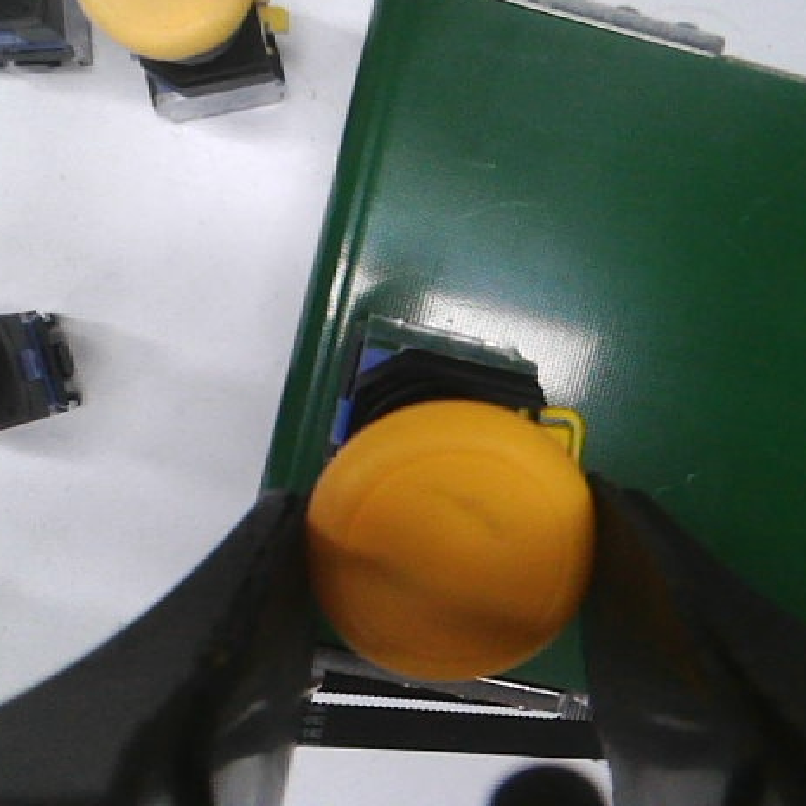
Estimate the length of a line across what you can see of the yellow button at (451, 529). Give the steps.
True span ≈ 3.7 cm
Opposite edges: (451, 402), (451, 680)
Apparent span = 680 − 402 = 278 px
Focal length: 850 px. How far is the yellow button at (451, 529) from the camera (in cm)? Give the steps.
Distance from the camera = focal length × true span / apparent span = 850 × 3.7 / 278 = 11.3 cm
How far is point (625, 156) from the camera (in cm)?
19.6
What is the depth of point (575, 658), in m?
0.201
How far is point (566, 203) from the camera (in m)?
0.196
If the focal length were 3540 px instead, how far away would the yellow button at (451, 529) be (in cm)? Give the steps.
Distance from the camera = focal length × true span / apparent span = 3540 × 3.7 / 278 = 47.1 cm
